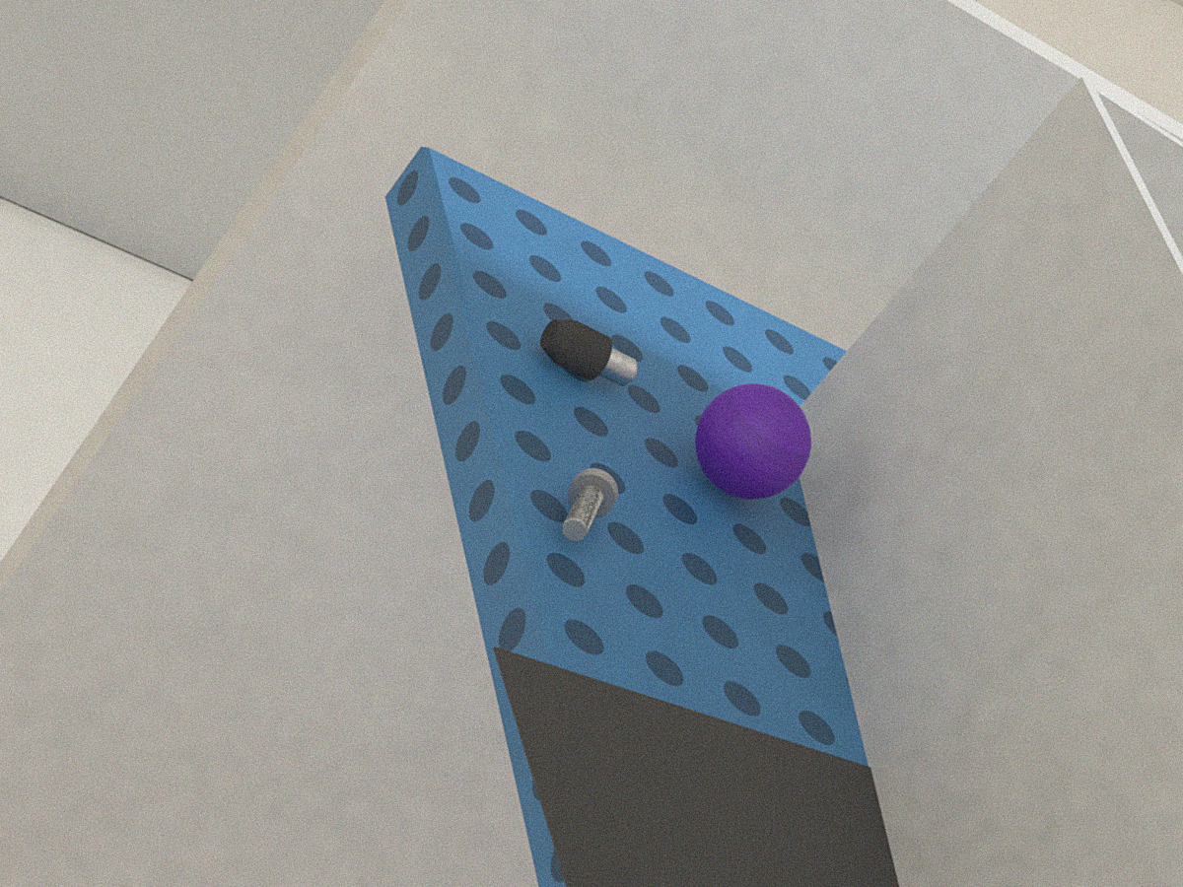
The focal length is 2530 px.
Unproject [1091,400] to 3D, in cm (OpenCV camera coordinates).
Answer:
(15.4, -1.3, 77.8)

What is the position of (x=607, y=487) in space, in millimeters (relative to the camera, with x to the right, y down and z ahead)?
(5, 14, 795)

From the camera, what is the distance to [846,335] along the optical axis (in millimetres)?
1122

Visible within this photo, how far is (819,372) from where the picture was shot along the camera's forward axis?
3.298ft

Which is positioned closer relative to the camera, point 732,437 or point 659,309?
point 732,437

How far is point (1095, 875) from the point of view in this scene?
673 millimetres

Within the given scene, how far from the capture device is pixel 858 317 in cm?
111.6

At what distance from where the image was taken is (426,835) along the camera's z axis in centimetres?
127.5

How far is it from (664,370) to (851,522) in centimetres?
9.5

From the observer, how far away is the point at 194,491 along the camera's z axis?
1.108m

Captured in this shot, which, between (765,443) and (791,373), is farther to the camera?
(791,373)

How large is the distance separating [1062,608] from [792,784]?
95mm

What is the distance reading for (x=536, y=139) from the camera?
1027 mm

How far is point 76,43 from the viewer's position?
74.98 inches

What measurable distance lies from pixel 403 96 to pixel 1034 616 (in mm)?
375

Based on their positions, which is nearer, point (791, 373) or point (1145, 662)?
point (1145, 662)

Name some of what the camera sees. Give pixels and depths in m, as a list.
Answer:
- bolt [589, 502]: 0.786 m
- ball [753, 441]: 0.850 m

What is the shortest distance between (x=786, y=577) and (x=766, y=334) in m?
0.170
